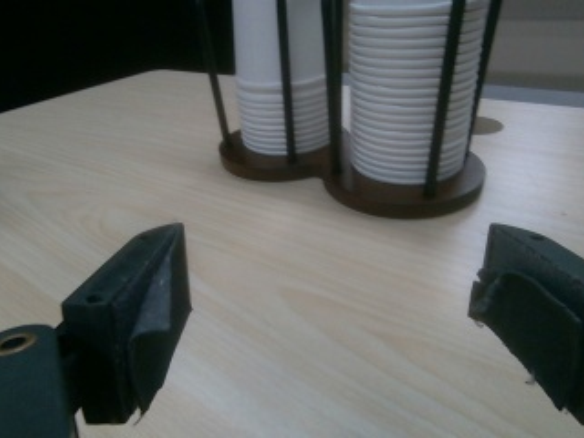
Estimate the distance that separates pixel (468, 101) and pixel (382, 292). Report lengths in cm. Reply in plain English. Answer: It comes to 12.9 centimetres.
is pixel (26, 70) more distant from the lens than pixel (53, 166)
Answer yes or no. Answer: Yes
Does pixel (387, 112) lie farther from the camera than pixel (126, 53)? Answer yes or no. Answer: No
